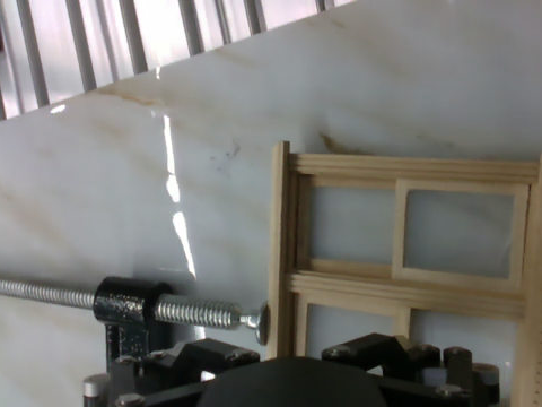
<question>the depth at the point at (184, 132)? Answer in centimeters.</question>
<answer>30.6 centimeters</answer>
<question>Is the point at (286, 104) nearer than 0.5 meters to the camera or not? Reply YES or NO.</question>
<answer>YES</answer>
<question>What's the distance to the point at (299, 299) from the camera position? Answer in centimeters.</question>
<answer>27.5 centimeters</answer>
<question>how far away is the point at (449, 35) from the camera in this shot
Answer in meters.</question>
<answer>0.242 meters</answer>
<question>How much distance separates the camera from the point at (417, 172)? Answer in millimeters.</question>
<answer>241 millimeters</answer>
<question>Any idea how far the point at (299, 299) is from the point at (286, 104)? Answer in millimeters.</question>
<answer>106 millimeters</answer>
